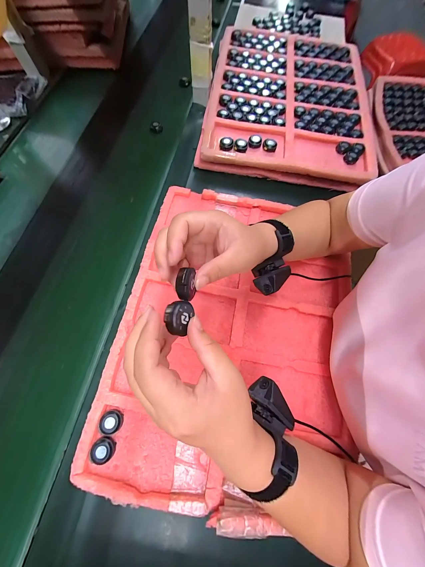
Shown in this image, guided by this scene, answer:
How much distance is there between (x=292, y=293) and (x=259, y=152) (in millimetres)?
323

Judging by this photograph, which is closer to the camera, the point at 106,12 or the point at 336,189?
the point at 336,189

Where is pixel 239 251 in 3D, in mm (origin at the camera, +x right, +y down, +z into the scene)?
(27, -31, 214)

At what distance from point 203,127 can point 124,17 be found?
0.578 meters

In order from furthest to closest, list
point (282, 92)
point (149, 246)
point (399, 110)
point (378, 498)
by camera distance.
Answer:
point (399, 110)
point (282, 92)
point (149, 246)
point (378, 498)

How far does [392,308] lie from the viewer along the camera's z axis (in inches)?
9.58

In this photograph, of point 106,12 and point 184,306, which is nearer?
point 184,306

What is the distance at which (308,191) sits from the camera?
1.671 ft

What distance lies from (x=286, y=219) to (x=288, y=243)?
0.078 metres

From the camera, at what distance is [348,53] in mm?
628

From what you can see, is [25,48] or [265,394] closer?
[265,394]

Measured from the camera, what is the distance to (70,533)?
0.283m

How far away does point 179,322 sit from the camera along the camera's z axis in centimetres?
17.8

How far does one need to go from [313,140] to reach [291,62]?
0.949 ft

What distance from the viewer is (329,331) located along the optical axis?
1.227 feet

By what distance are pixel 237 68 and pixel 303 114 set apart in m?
0.225

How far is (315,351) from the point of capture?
0.363 meters

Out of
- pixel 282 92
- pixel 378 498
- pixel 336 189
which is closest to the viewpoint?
pixel 378 498

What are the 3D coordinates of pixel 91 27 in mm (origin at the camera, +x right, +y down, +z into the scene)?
(-308, -652, 561)

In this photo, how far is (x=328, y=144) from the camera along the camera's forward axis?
0.503 metres

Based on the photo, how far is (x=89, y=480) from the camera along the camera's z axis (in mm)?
280

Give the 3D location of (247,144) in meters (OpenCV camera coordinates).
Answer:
(0.075, -0.301, 0.476)

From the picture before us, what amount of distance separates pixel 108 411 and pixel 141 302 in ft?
0.532
